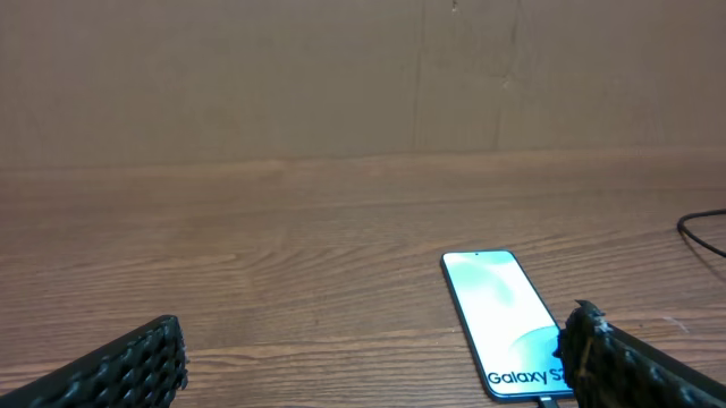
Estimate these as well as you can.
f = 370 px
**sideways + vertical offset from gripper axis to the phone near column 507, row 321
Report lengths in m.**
It's 0.119m to the right and 0.148m down.

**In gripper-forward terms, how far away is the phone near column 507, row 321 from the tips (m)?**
I'd say 0.160m.

